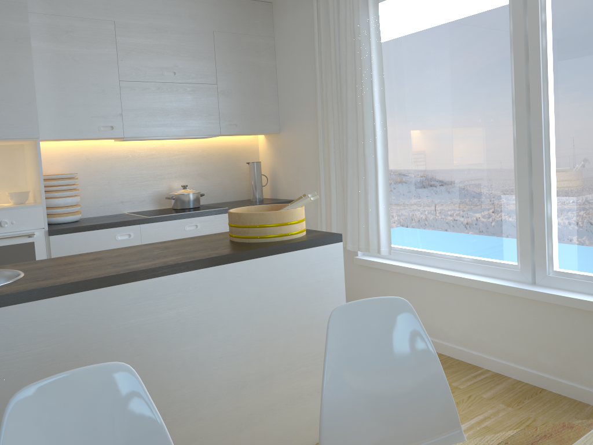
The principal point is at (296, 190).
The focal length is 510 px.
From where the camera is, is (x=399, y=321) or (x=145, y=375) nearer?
(x=399, y=321)

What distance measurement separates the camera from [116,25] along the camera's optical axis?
3.77 metres

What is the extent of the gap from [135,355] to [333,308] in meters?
0.94

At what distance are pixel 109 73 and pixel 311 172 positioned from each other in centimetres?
174

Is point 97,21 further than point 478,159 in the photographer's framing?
Yes

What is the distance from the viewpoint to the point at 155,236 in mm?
3763

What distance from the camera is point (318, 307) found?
93.2 inches

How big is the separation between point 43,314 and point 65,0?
2.66 metres

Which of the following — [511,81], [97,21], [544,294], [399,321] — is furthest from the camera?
[97,21]

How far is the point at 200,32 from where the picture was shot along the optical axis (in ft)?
13.6

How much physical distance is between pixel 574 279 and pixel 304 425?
1560mm

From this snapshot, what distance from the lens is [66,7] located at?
357 centimetres

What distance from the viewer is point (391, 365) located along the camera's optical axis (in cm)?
149

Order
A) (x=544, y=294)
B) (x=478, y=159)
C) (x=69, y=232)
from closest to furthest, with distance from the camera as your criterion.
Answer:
(x=544, y=294) → (x=478, y=159) → (x=69, y=232)

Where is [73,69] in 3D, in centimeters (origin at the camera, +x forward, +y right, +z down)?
(360, -157, -85)

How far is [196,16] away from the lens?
413 cm

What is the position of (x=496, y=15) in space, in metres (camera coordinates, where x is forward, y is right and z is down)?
(2.91, 1.13, -0.99)

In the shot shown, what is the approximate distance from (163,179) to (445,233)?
2397 mm

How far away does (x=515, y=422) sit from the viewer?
2449 millimetres

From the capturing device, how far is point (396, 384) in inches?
58.4

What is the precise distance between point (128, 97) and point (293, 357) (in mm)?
2447

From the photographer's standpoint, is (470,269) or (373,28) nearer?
(470,269)

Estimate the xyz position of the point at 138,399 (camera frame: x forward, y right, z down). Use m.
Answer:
(1.15, -0.36, 0.47)
